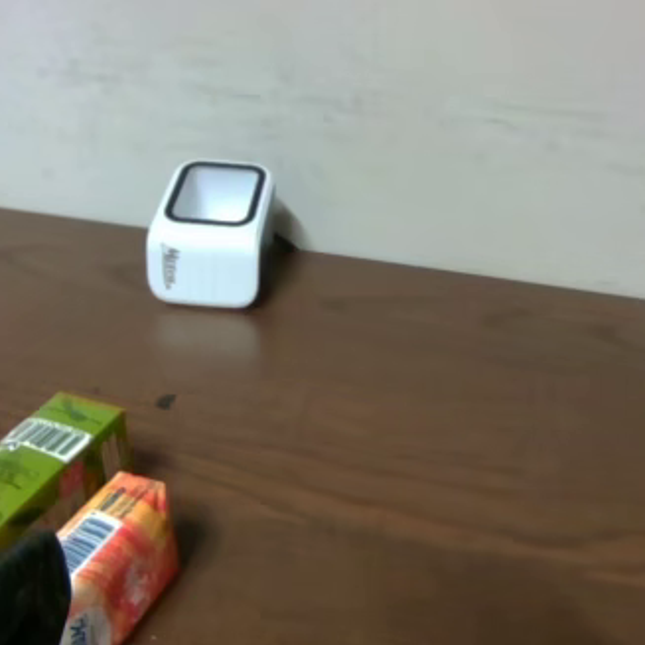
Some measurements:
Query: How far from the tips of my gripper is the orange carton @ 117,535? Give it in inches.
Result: 7.1
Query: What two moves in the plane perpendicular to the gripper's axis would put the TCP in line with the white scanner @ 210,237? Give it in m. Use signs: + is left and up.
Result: 0.132, -0.051
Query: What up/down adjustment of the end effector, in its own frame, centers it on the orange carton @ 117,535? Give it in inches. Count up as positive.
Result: -3.6
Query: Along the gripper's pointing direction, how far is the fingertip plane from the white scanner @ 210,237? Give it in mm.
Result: 404
